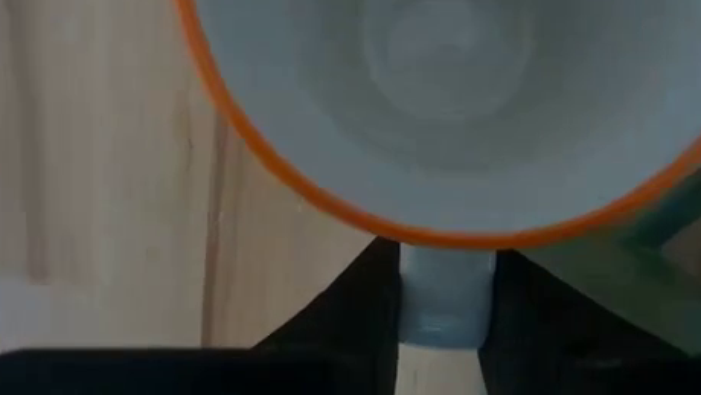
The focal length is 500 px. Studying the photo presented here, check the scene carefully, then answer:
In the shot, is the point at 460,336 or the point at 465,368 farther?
the point at 465,368

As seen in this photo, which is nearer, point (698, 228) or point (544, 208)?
point (544, 208)

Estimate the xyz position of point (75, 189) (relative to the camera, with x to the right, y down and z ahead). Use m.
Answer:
(-0.104, -0.003, 0.197)

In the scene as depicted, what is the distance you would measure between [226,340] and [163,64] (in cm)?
10.8

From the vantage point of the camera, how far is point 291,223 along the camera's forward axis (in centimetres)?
18.8

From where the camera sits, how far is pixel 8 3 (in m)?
0.183

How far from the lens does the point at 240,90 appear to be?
7.2 cm

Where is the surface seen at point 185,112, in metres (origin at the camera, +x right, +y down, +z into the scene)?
(-0.060, -0.031, 0.184)

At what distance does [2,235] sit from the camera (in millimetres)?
207

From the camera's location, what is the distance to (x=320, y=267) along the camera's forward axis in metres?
0.191

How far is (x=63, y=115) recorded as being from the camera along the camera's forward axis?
0.625 ft

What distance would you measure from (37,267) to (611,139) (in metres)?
0.216

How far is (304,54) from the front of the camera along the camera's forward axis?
84 mm

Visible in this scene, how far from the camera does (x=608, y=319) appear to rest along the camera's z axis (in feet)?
0.214

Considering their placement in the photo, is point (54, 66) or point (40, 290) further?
point (40, 290)

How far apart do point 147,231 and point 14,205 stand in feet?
0.175

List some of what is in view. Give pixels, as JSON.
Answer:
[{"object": "orange-rimmed mug", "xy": [468, 32]}]

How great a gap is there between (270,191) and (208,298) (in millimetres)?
51
